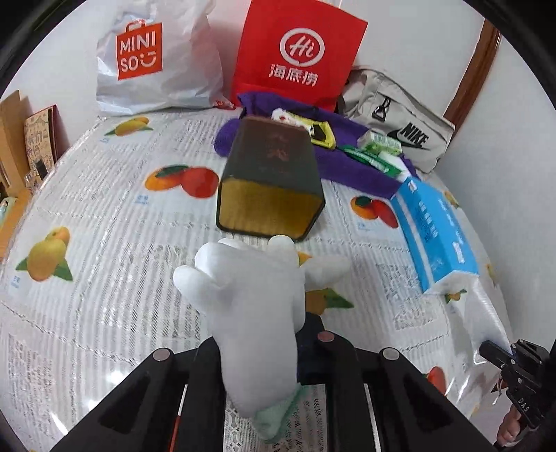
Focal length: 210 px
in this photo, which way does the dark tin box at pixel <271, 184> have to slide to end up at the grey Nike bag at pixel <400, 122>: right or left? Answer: Right
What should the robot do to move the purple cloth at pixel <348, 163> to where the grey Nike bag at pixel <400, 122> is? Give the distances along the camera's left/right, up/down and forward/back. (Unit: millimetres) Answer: Right 187 millimetres; up 168 millimetres; forward 109 millimetres
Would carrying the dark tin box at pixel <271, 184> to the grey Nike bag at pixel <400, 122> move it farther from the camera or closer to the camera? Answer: Farther
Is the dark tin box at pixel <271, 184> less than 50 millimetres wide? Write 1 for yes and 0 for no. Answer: 0
